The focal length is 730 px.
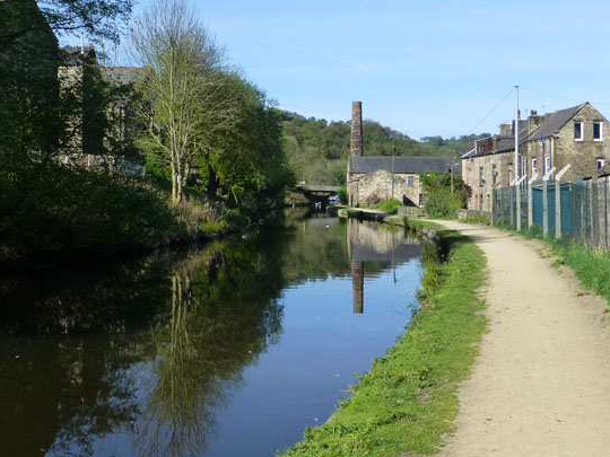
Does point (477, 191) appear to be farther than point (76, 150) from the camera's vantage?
Yes

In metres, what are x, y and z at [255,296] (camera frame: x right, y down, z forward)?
(-1.19, 1.63, 17.85)

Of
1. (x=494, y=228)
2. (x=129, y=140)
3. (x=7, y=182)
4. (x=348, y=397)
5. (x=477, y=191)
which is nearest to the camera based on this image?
(x=348, y=397)

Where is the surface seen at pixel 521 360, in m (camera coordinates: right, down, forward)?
(2.53, 1.54, 8.66)

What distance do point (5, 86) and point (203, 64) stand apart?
18525mm

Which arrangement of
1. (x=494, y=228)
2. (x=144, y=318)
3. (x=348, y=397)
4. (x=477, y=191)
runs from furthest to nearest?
(x=477, y=191), (x=494, y=228), (x=144, y=318), (x=348, y=397)

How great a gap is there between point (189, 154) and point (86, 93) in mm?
17079

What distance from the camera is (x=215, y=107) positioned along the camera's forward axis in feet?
122

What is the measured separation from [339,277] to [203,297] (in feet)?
19.8

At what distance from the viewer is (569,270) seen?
55.2 feet

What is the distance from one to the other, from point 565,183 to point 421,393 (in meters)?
15.4

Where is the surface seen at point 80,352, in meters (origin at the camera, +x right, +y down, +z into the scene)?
(-3.57, 1.97, 11.76)

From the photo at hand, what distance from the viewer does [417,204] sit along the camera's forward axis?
78801mm

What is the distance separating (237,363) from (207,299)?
596cm

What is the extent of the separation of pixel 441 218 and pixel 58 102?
3633 centimetres

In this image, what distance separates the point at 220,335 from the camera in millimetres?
13168

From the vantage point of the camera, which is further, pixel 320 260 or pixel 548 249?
pixel 320 260

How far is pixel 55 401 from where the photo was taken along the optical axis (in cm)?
920

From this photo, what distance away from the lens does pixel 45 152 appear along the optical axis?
20.4 metres

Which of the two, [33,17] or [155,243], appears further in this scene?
[155,243]

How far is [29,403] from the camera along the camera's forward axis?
29.7 ft

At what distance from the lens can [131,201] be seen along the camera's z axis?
76.9ft

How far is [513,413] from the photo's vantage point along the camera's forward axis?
6.59 meters
